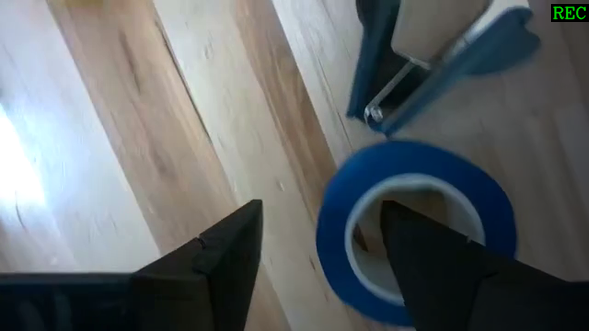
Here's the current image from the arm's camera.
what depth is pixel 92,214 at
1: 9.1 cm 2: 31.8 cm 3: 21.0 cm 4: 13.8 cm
4
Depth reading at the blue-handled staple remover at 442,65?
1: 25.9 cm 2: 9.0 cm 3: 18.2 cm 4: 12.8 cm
2
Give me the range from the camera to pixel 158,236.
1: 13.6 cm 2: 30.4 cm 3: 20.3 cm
1
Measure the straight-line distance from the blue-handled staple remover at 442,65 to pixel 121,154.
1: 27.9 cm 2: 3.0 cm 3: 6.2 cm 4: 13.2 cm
4
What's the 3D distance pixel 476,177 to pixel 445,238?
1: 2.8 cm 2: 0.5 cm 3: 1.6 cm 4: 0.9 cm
1
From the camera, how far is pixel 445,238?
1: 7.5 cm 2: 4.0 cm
1
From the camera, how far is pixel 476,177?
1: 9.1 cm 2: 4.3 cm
1
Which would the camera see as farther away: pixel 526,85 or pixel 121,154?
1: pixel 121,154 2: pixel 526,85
1
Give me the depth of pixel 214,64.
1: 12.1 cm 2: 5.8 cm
1
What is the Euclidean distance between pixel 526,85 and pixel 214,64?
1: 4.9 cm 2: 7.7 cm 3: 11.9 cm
3
